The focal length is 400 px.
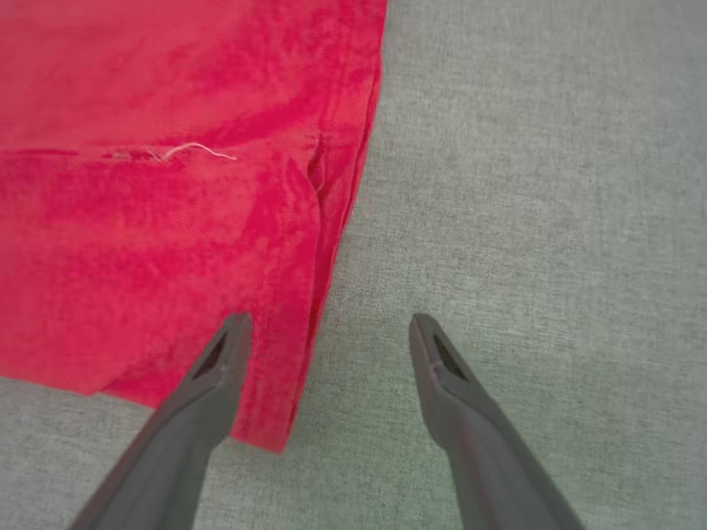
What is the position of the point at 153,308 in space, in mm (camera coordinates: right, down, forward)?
(-69, 15, 134)

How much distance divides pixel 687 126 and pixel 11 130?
275mm

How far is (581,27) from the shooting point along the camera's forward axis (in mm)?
179

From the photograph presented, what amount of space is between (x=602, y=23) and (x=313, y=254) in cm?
17.0

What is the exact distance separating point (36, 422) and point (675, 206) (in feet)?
0.824

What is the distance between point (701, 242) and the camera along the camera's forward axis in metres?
0.157

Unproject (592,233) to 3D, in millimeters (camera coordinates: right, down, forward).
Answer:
(89, -12, 154)

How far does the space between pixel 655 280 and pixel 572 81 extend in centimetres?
8.7

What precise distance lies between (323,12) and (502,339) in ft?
0.478

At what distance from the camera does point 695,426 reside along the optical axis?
0.470 ft

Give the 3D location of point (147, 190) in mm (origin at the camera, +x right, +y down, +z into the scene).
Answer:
(-75, -27, 139)

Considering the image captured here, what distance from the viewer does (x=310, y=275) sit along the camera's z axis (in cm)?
13.8

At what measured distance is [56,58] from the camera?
0.153 m

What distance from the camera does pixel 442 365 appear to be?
91 millimetres

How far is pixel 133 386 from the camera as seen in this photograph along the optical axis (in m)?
0.131

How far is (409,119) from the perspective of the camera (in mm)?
160

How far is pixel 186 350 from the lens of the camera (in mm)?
132

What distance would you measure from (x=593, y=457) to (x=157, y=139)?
0.192m
